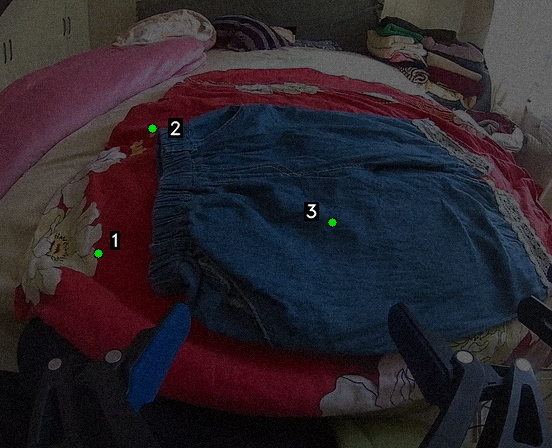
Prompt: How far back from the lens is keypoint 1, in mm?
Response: It's about 186 millimetres away.

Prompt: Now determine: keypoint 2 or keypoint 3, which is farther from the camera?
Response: Keypoint 2 is further away.

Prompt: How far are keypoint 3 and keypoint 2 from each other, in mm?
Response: It comes to 311 millimetres.

